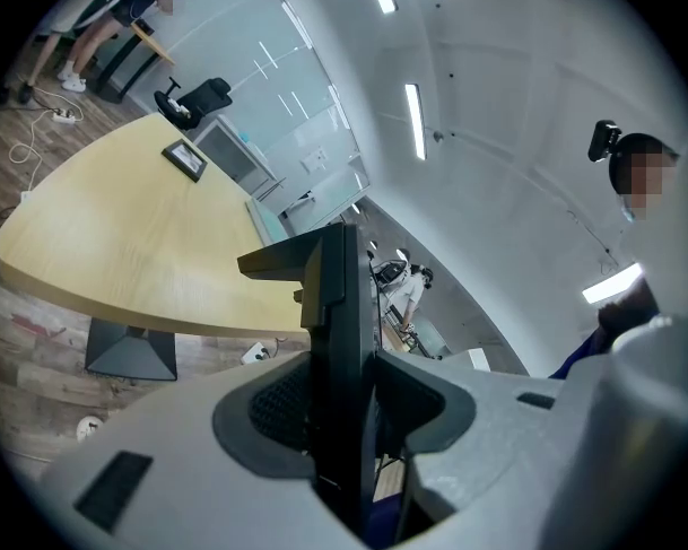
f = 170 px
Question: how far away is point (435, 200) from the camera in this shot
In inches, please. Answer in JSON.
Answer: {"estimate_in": 131}

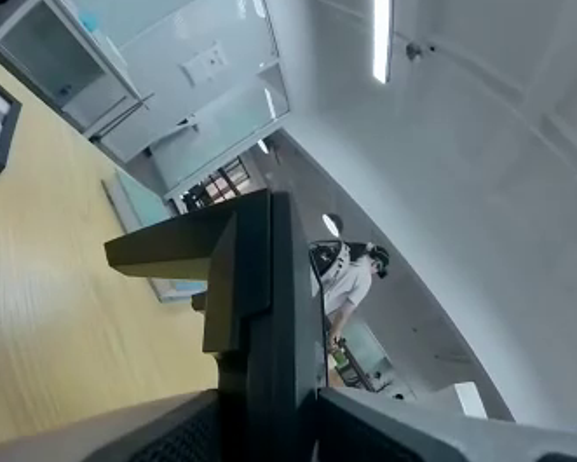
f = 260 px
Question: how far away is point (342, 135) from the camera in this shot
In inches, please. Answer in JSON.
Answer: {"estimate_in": 158}

